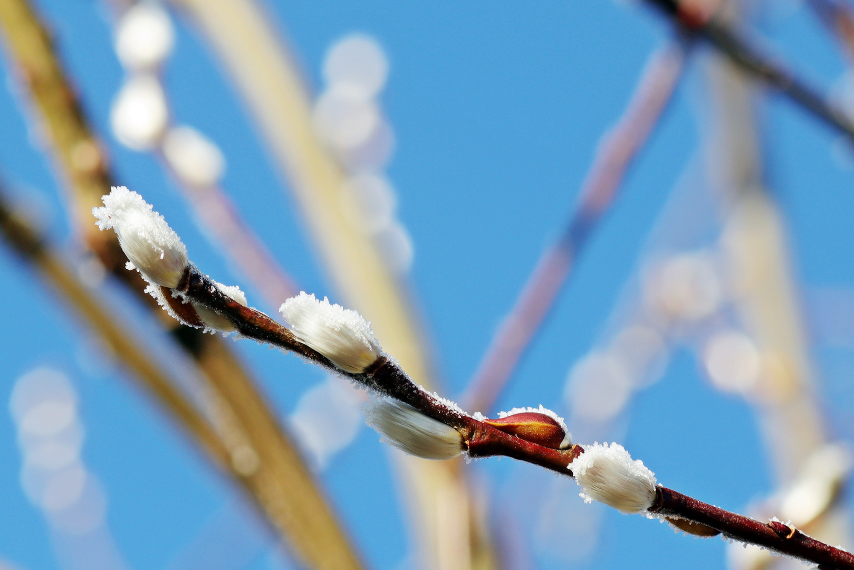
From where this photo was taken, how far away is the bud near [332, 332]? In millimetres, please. 149 millimetres
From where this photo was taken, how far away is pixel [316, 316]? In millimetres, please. 151 millimetres
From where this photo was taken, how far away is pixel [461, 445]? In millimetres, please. 157 millimetres
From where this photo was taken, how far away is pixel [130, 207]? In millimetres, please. 151 millimetres
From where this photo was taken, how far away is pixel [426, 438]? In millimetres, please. 155 millimetres
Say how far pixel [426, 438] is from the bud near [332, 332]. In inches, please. 0.8 inches
